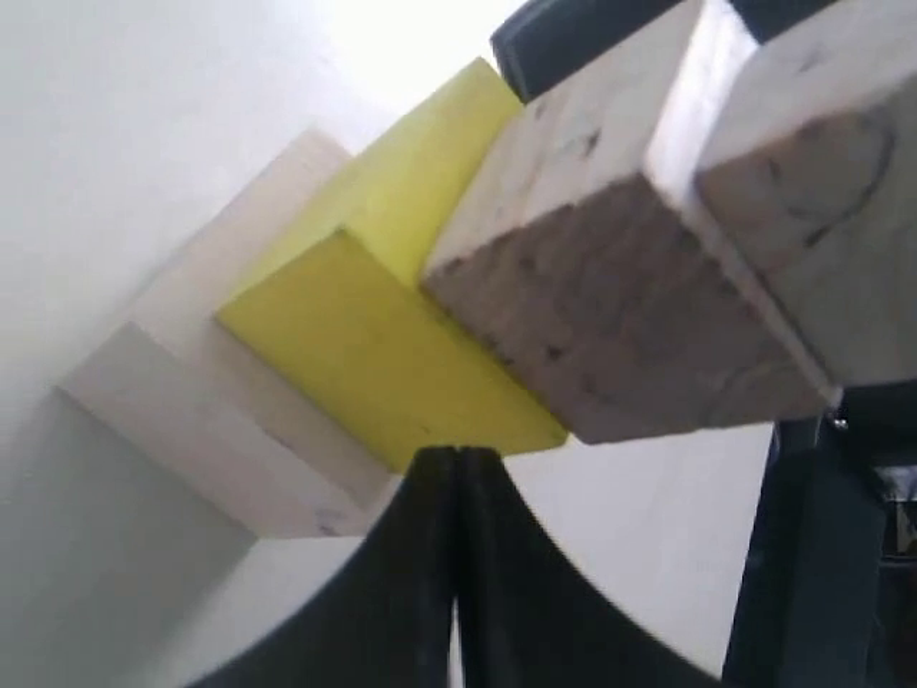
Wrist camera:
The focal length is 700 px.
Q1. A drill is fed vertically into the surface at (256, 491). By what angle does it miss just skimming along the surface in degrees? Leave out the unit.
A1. 1

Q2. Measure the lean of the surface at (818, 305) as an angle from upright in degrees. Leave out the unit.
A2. 3

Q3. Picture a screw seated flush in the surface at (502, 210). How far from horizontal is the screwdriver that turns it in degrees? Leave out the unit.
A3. 1

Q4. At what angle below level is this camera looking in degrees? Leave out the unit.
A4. 49

